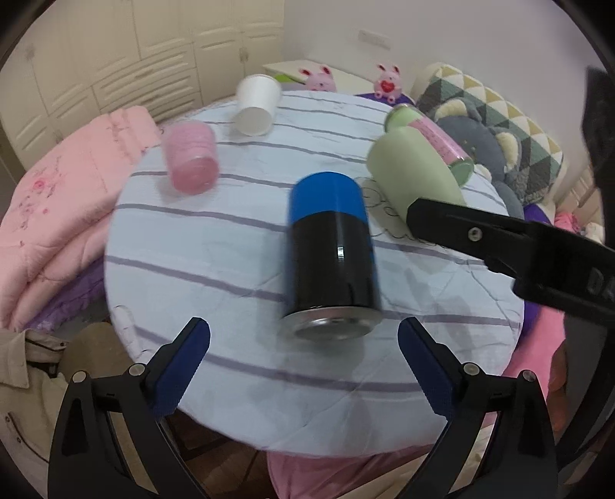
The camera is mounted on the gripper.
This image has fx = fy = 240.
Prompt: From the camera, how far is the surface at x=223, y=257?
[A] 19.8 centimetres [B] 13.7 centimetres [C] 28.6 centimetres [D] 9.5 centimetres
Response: [A]

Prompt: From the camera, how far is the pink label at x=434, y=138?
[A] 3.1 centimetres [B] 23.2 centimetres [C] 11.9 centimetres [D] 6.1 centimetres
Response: [B]

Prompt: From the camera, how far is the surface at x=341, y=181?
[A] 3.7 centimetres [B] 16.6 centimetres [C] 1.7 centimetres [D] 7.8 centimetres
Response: [B]

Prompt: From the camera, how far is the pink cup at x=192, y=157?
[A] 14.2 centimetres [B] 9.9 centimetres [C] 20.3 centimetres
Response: [C]

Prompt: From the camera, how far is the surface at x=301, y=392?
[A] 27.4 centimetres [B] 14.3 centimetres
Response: [B]

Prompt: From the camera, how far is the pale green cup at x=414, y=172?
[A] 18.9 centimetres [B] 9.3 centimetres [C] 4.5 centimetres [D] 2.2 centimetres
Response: [A]

